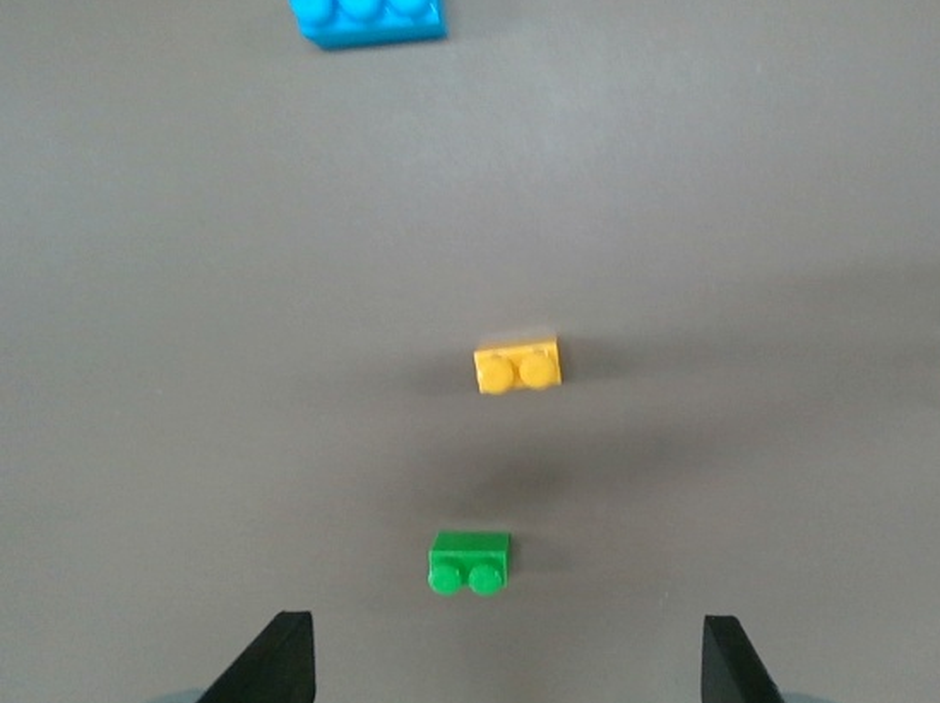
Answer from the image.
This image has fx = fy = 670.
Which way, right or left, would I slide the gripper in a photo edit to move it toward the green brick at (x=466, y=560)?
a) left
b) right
a
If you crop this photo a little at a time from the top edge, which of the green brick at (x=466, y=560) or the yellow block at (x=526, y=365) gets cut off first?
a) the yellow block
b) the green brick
a
